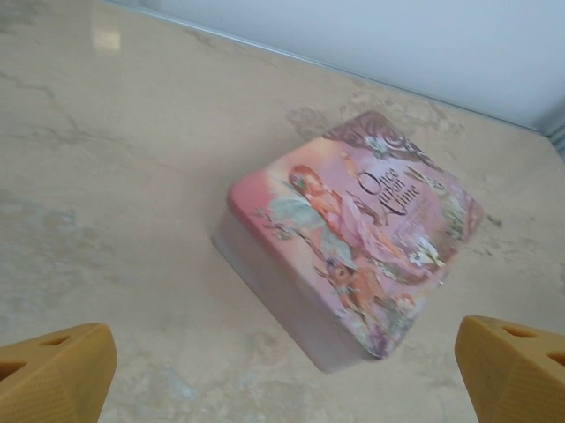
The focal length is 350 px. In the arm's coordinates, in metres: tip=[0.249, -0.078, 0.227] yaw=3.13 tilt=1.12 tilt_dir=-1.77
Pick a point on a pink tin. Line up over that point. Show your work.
Pink tin: at (344, 233)
Spot straight below the gripper: (175, 410)
Error right in the picture ≈ 0.107 m
Error up in the picture ≈ 0.131 m
Picture right, in the arm's axes = (cos(yaw), sin(yaw)) = (cos(3.13), sin(3.13)) = (-1.000, 0.012)
Picture up, in the arm's axes = (-sin(yaw), cos(yaw)) = (-0.012, -1.000)
Move = error right × picture right + error up × picture up = 0.107 × (-1.000, 0.012) + 0.131 × (-0.012, -1.000) = (-0.109, -0.130) m
New position = tip + move = (0.249, -0.078) + (-0.109, -0.130) = (0.140, -0.208) m
Length of the move = √((-0.109)² + (-0.130)²) = 0.170 m
Lined up already (within 0.02 m)? 0.170 ≥ 0.02, so no
